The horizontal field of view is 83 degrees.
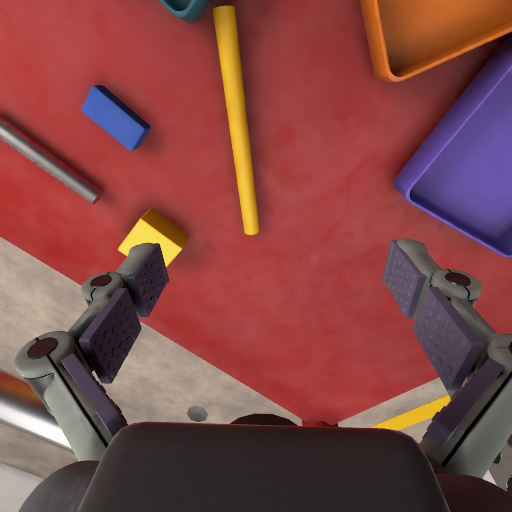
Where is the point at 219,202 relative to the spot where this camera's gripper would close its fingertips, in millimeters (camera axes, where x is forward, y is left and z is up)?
(155, 46, 57)

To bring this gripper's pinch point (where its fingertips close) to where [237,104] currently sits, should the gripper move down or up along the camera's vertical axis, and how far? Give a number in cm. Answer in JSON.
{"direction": "up", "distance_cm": 12.4}

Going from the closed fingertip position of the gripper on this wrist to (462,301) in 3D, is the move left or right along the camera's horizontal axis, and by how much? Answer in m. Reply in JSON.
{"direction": "right", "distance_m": 0.060}

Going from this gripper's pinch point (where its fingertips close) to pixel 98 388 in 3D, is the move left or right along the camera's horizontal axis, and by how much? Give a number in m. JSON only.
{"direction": "left", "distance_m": 0.048}

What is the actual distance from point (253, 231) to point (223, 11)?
174 mm

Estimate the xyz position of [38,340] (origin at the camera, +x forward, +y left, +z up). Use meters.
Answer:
(0.086, 0.065, -0.025)

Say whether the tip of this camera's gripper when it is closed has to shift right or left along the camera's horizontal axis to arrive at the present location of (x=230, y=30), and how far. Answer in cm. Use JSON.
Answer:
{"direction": "left", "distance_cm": 2.7}

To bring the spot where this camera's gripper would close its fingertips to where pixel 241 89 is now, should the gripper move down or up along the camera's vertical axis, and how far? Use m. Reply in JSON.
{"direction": "up", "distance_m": 0.135}

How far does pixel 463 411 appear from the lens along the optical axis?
6.4 cm

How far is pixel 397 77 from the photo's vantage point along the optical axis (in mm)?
199

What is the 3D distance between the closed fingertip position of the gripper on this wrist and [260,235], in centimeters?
17.3

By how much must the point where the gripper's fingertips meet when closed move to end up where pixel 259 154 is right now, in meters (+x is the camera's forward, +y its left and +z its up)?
(0.127, 0.005, 0.096)

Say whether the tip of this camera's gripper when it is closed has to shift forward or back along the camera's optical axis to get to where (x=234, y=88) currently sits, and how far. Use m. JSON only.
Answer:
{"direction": "forward", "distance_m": 0.087}

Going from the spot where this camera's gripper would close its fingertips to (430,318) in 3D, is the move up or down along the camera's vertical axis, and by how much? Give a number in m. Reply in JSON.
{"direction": "down", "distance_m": 0.020}

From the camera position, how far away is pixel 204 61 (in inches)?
9.11

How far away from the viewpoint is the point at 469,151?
0.250 metres

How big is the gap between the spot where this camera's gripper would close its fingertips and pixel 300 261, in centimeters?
19.0

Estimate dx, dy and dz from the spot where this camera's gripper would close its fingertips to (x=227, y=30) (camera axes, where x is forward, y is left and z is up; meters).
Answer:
(0.068, 0.029, 0.165)
